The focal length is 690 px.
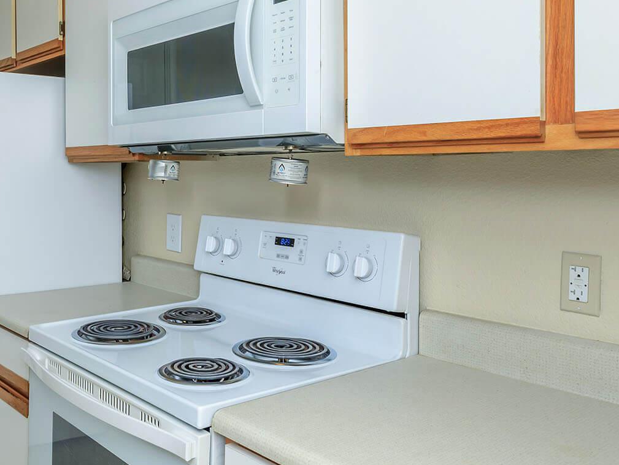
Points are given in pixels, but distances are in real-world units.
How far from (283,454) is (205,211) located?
1.31 m

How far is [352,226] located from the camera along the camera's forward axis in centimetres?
186

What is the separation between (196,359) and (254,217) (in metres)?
0.68

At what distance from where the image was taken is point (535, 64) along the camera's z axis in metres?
1.16

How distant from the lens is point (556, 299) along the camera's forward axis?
152 cm

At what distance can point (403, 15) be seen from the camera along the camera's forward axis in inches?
51.6

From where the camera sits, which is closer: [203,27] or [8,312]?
[203,27]

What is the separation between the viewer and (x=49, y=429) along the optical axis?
5.63ft

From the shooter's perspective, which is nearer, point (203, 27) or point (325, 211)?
point (203, 27)

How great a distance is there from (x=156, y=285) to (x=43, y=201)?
51cm

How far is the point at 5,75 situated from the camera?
2.15m

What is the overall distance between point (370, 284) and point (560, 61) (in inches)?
28.3

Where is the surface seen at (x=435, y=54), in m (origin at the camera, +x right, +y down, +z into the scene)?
(0.22, -0.32, 1.27)

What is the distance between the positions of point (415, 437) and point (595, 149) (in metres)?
0.55

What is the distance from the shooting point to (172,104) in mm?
1697

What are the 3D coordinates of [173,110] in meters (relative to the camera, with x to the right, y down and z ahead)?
(-0.35, -0.31, 1.69)

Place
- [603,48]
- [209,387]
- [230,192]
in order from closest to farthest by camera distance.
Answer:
[603,48], [209,387], [230,192]

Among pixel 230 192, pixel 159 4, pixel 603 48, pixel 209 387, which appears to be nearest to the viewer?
pixel 603 48

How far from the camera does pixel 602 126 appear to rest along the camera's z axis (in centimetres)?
110

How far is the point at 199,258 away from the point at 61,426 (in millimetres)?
677

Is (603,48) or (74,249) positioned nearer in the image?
(603,48)

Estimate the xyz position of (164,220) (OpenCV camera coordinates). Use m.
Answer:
(-0.54, -0.05, 2.49)

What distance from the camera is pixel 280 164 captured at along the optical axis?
1576mm
